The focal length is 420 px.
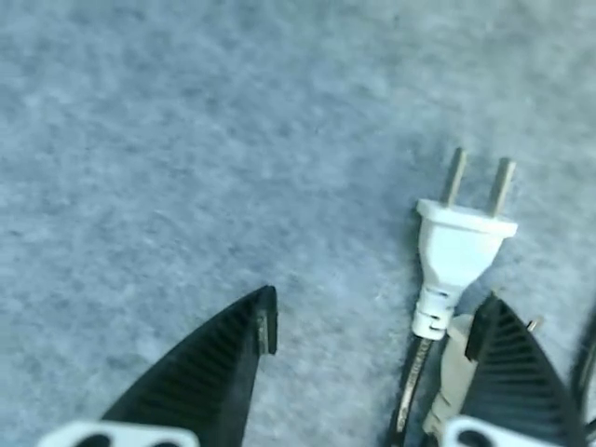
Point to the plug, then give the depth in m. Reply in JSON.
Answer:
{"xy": [463, 246], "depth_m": 0.122}

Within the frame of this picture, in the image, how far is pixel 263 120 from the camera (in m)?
0.131

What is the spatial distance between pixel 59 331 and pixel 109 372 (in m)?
0.022

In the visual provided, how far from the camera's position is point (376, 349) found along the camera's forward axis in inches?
5.73

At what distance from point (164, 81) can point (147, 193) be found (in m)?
0.035

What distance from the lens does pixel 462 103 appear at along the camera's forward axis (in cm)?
12.9

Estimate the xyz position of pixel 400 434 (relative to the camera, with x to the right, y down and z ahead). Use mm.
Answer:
(32, 73, 146)

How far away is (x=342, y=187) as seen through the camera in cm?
13.5

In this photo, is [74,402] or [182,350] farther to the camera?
[74,402]

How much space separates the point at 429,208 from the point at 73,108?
4.46 inches

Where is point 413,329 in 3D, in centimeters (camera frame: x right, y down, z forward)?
(3.4, 3.5, 13.9)

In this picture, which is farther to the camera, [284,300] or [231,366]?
[284,300]

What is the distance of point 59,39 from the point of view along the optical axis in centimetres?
12.7

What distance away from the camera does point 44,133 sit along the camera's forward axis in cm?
13.3

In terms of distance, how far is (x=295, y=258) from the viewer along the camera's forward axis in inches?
5.50

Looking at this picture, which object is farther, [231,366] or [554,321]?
[554,321]

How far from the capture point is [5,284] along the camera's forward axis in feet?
0.457

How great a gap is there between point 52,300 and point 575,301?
176mm
